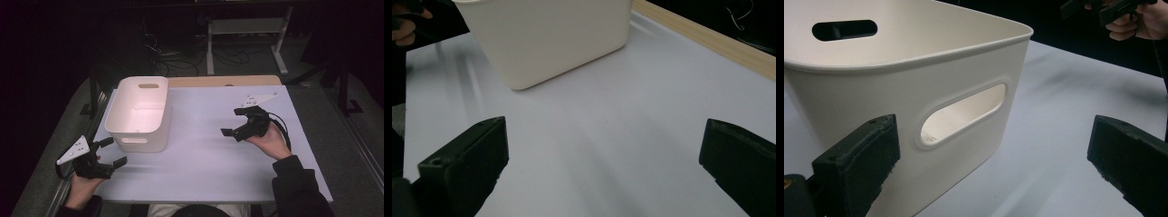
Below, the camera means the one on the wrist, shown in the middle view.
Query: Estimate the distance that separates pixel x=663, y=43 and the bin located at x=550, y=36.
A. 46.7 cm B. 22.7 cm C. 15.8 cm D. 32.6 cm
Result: B
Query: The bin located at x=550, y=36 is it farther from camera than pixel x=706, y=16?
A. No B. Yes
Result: A
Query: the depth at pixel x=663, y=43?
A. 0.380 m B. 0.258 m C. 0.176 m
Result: A
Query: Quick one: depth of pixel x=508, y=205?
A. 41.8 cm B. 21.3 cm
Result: B
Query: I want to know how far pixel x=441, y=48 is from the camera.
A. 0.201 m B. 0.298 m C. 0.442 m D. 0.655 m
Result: C
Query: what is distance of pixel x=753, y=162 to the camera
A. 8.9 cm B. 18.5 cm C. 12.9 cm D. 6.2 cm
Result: D
